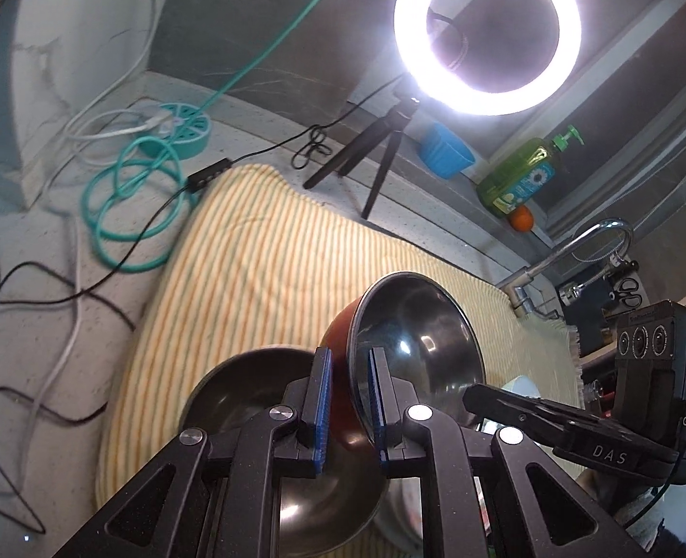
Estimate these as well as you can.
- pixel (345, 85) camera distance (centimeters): 38.5
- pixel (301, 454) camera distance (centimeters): 6.7
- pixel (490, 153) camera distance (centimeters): 59.5
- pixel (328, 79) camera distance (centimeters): 37.7
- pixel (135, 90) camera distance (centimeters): 31.9
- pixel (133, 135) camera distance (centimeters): 30.7
